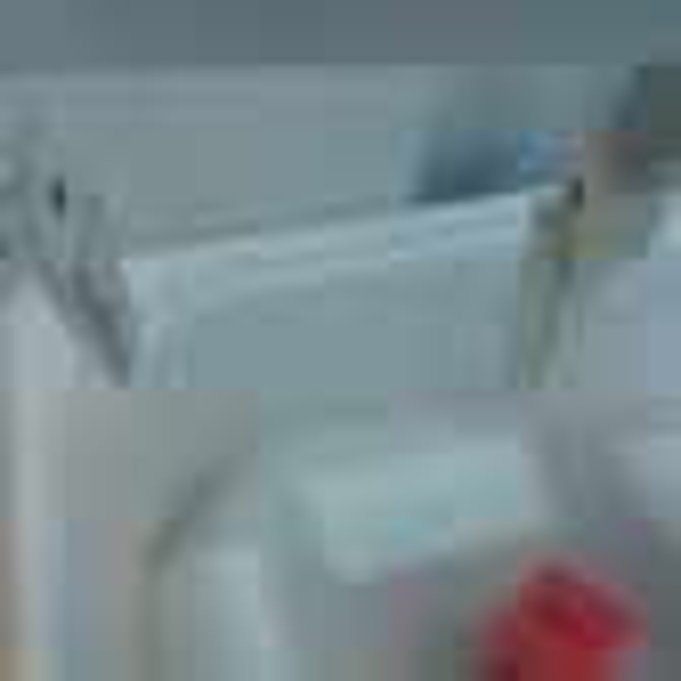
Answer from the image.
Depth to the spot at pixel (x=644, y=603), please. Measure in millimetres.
Around 322 millimetres.

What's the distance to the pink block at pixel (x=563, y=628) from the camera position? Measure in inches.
10.7 inches, roughly.

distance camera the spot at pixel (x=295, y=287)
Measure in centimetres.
It's 31.4 centimetres away.

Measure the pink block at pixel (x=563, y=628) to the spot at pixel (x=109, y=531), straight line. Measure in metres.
Straight line: 0.162 metres.

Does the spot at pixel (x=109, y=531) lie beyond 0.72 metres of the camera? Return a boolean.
False

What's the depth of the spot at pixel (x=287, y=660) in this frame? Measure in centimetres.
Close to 29.8 centimetres.

